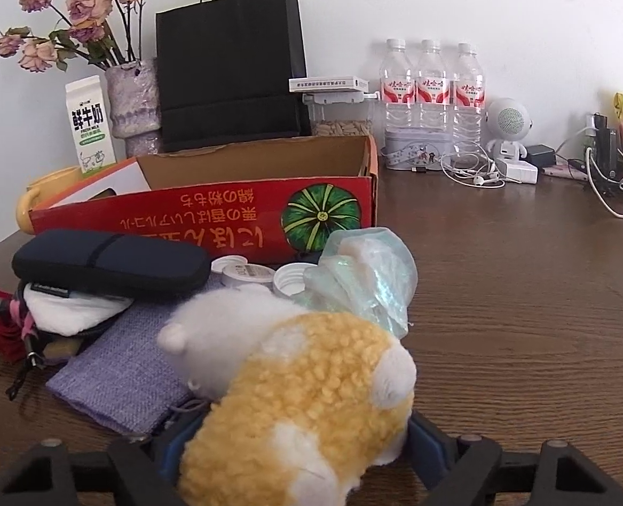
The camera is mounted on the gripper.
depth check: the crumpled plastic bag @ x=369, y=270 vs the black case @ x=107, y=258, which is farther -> That would be the black case.
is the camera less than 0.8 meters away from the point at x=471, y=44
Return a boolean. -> True
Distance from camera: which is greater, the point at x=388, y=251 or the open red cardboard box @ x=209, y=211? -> Looks like the open red cardboard box @ x=209, y=211.
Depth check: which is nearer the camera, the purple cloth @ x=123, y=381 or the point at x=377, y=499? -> The point at x=377, y=499, by the look of it.
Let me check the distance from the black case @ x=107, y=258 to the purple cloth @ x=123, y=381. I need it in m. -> My estimate is 0.082 meters.
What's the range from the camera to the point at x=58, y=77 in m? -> About 0.756 meters from the camera.
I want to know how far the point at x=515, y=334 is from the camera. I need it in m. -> The depth is 0.214 meters.
